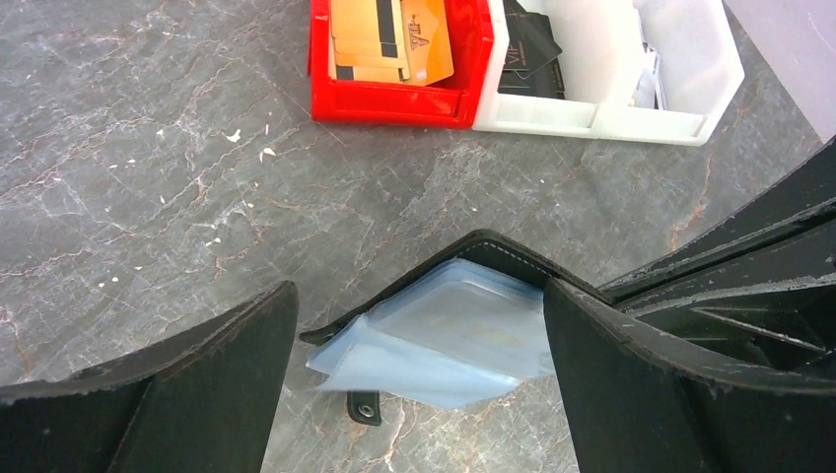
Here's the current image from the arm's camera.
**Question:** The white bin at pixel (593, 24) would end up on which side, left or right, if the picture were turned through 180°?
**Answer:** Left

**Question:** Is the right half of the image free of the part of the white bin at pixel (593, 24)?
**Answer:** No

